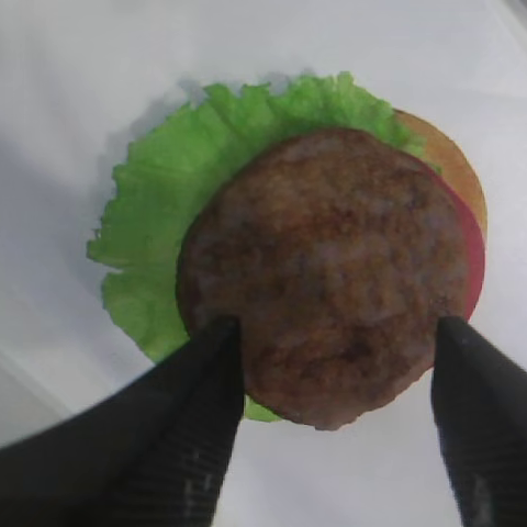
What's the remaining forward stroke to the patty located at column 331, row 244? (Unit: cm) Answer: I'd say 4.5 cm.
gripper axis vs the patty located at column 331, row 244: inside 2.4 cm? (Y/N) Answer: Y
